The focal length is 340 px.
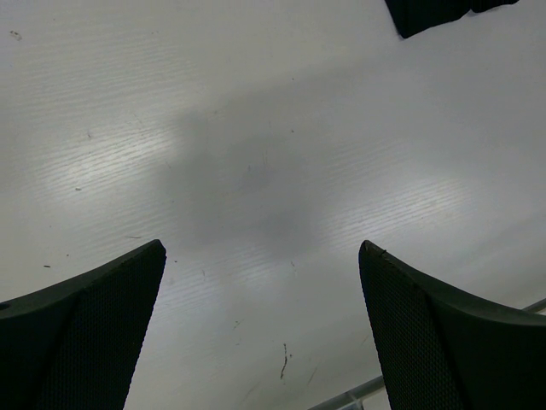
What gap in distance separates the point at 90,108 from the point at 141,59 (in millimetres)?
55

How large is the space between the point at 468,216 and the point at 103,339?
0.377 m

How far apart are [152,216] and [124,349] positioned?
0.615 feet

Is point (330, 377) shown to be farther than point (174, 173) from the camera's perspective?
Yes

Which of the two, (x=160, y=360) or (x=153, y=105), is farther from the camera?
(x=160, y=360)

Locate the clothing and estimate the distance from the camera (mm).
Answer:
(435,13), 304 mm

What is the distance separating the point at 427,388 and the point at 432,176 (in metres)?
0.299

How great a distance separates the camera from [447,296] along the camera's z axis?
0.085 metres

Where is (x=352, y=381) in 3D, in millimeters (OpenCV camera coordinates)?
(89, 193, 371)

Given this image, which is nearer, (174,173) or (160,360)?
(174,173)

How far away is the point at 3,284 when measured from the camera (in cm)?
26.6

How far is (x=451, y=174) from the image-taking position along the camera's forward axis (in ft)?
1.142

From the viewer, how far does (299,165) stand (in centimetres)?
30.7

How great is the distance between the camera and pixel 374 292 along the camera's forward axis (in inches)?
4.86

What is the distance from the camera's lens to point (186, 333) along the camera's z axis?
31.2 cm

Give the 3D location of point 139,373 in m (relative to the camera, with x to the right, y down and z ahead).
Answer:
(-0.124, 0.153, 0.308)

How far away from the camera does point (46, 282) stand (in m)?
0.274

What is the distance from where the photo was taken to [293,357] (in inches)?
13.60
